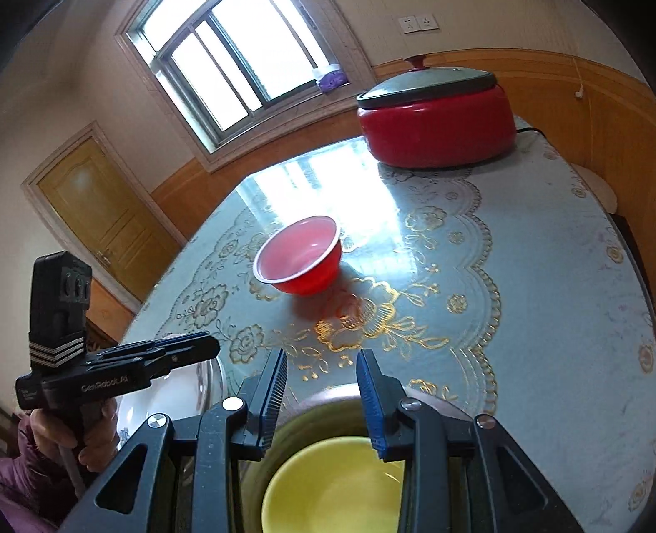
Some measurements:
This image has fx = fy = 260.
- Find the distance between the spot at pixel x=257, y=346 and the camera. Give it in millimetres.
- roughly 290 mm
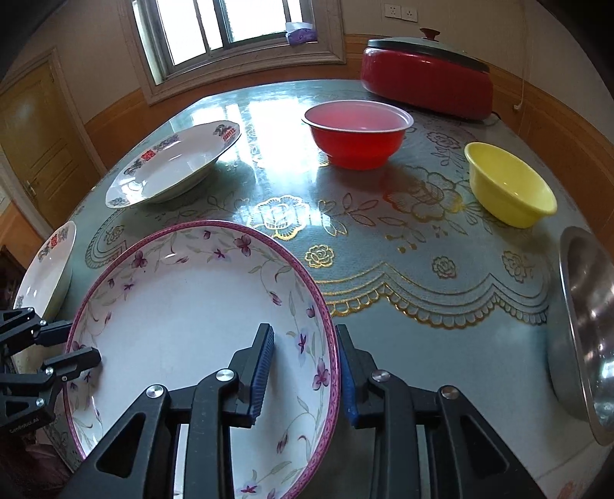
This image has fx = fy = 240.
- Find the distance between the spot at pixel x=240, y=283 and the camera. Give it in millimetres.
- roughly 152 mm
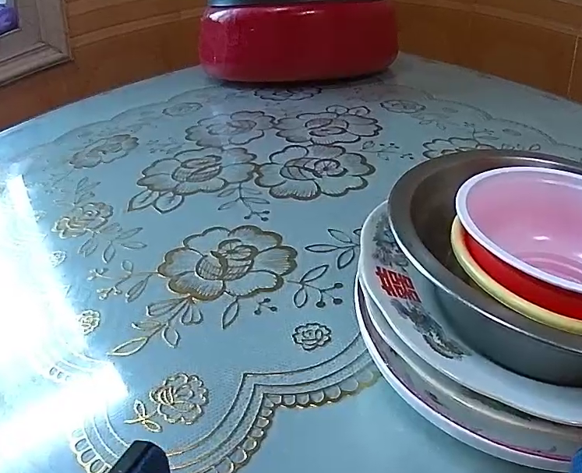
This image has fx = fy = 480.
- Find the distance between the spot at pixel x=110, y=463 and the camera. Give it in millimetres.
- roughly 194 mm
